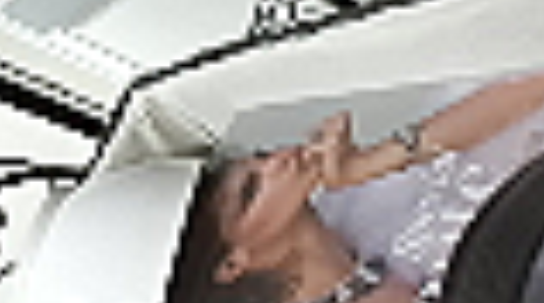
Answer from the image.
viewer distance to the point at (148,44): 4.9 feet
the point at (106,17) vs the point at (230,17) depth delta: 0.7 feet
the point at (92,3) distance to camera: 4.2 feet
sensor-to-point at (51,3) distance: 4.4 feet
